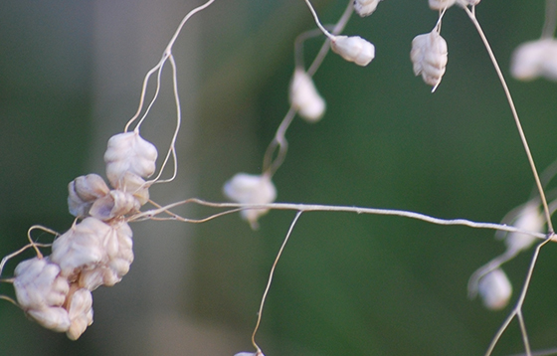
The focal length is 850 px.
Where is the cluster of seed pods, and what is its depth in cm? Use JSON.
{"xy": [89, 241], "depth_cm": 6.7}
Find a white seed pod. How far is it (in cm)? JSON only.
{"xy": [42, 292], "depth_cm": 6.7}
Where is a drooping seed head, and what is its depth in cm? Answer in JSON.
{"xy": [429, 57], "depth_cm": 7.0}
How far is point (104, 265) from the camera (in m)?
0.069
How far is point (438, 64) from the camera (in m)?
0.069
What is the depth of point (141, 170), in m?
0.071
